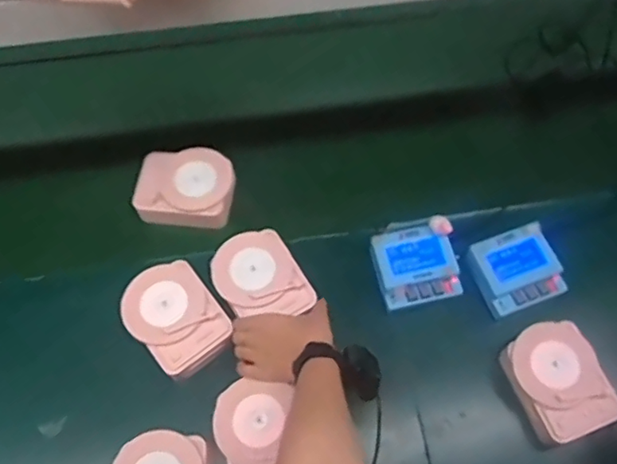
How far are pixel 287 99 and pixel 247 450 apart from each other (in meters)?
0.52

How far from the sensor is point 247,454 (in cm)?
63.7

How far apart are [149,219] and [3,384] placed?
0.32m

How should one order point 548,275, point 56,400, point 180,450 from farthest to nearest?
1. point 56,400
2. point 548,275
3. point 180,450

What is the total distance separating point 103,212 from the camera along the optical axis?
93.2 centimetres

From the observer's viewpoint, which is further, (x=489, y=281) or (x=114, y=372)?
(x=114, y=372)

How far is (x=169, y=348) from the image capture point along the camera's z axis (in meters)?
0.70

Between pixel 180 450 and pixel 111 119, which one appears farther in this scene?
pixel 111 119

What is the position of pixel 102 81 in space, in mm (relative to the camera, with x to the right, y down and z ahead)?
(-313, -228, 889)

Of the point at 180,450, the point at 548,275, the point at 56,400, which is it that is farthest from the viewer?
the point at 56,400

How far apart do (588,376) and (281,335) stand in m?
0.37

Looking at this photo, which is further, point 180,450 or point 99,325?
point 99,325

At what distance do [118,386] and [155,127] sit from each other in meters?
0.41

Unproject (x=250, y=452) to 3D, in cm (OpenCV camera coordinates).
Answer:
(-6.4, 24.3, 63.8)

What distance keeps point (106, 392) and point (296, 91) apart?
1.811ft

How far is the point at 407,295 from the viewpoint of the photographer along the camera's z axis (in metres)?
0.74

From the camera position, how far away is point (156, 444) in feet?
2.13

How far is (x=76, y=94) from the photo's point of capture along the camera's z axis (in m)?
0.89

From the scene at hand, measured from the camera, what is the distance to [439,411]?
71.3 cm

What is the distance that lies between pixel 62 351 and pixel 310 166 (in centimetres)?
47.8

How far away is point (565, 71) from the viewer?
808mm

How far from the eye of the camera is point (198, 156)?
83.2 cm

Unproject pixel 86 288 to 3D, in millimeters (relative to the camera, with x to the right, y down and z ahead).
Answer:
(-344, 87, 908)
